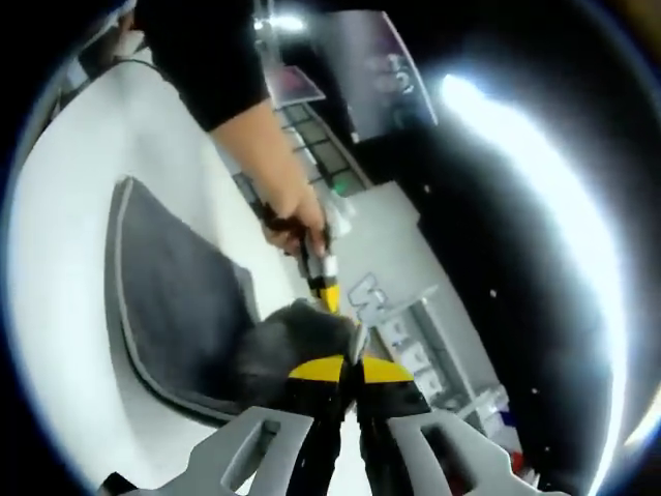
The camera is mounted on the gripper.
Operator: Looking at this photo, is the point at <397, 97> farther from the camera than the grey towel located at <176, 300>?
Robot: Yes
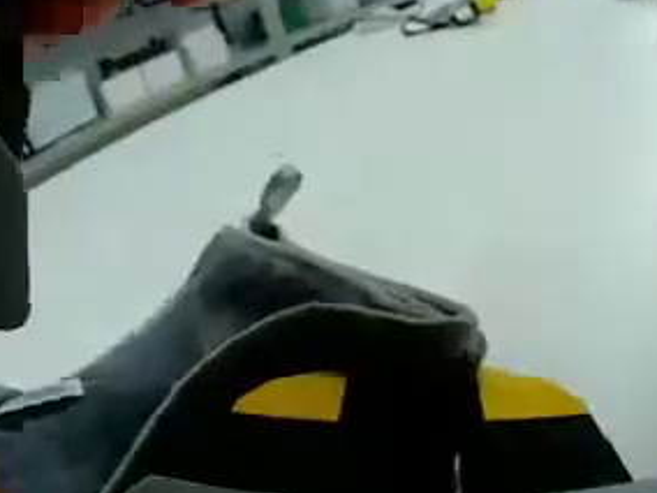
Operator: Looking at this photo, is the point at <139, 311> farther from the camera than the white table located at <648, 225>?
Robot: Yes
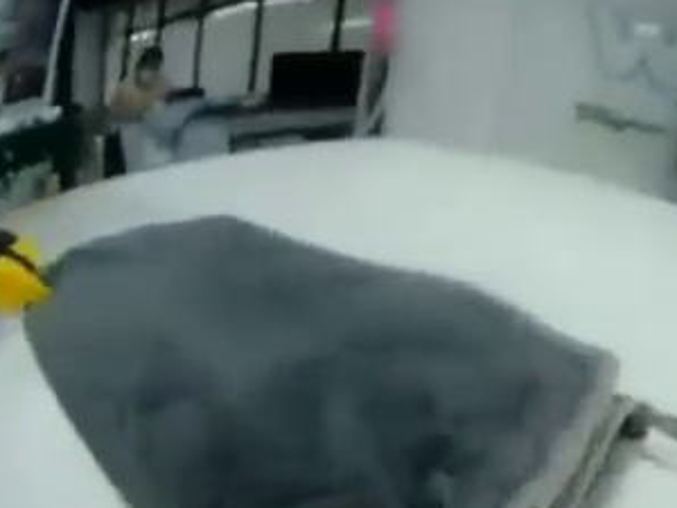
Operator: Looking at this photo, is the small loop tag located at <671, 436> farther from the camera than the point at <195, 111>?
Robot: No
